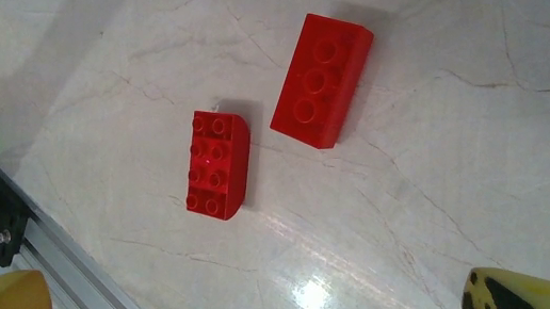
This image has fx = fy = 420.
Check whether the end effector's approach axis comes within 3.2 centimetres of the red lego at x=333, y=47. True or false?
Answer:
False.
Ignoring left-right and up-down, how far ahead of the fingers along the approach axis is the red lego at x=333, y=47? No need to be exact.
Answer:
14 centimetres.
